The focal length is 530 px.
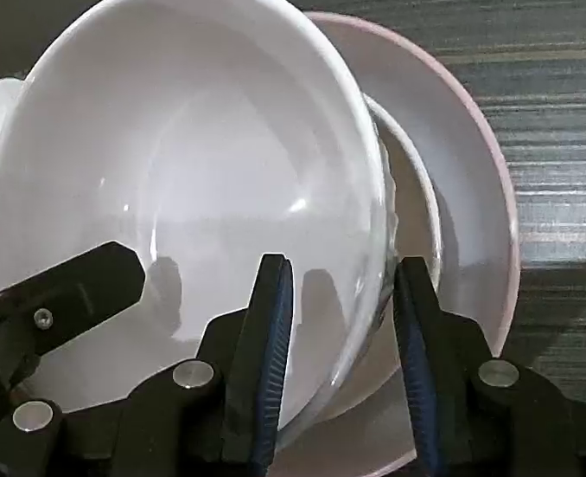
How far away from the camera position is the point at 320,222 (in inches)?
5.87

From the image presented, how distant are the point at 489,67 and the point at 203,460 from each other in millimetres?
189

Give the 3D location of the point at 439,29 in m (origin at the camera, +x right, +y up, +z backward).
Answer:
(0.063, 0.090, -0.213)

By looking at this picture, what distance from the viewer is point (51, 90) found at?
5.56 inches

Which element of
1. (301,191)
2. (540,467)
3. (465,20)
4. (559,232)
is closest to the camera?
(540,467)

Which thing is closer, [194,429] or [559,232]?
[194,429]

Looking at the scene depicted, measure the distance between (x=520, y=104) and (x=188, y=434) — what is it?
0.584ft

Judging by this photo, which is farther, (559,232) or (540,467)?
(559,232)

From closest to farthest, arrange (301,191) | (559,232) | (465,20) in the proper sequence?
(301,191) < (559,232) < (465,20)

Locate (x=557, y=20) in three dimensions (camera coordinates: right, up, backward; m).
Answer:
(0.110, 0.087, -0.188)

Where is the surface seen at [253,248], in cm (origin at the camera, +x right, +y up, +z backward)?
(-1.2, -0.3, -16.0)

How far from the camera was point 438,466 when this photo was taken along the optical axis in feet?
0.229

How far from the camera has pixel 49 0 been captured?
355 mm

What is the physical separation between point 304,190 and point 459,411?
0.287ft

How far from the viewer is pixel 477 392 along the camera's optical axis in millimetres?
77

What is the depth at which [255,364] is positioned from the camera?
0.286ft

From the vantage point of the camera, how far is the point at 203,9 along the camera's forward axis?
0.123 m

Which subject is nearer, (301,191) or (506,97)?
(301,191)

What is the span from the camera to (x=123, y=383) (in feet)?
0.502

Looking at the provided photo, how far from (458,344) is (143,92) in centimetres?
11.2

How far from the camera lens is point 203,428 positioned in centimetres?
7.8

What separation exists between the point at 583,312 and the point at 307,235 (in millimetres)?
109

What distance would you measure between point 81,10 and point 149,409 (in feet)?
1.111
